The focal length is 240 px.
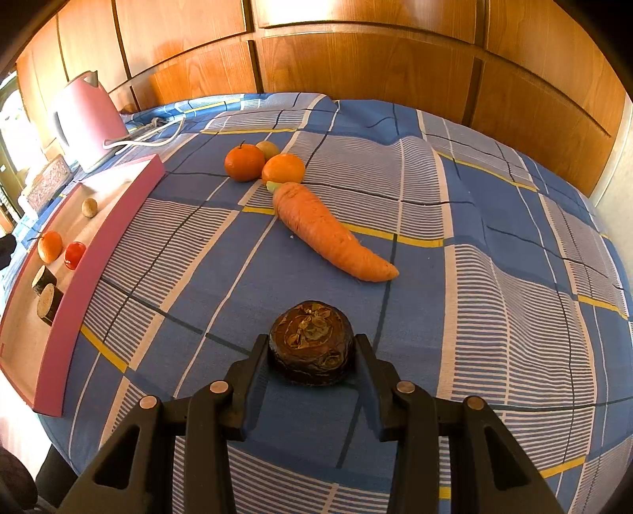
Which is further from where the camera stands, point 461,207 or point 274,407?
point 461,207

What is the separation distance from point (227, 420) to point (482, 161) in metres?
0.356

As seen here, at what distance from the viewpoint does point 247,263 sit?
162 mm

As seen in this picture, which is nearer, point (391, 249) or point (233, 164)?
point (391, 249)

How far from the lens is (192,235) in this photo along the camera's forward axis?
18.2 centimetres

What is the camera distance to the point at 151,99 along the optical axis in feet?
1.275

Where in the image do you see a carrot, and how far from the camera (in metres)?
[328, 233], 0.149 metres

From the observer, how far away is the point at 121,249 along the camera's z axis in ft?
0.585

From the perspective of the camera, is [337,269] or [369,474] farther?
[337,269]

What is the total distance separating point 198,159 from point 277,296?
0.765 ft

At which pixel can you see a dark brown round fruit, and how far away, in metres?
[311,340], 0.106 metres

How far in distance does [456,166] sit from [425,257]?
0.528 feet

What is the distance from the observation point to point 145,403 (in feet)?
0.199

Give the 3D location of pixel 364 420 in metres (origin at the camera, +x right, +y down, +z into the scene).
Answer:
(0.026, 0.070, 0.100)

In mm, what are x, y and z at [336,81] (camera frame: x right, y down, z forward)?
(45, -341, 323)

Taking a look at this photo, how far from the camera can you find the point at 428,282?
0.472ft

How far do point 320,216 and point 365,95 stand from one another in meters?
0.341

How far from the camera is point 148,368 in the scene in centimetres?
11.6

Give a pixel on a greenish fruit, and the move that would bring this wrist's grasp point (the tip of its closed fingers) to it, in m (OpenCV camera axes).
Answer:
[268,148], offset (-0.045, -0.168, 0.096)

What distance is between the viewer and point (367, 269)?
141 mm
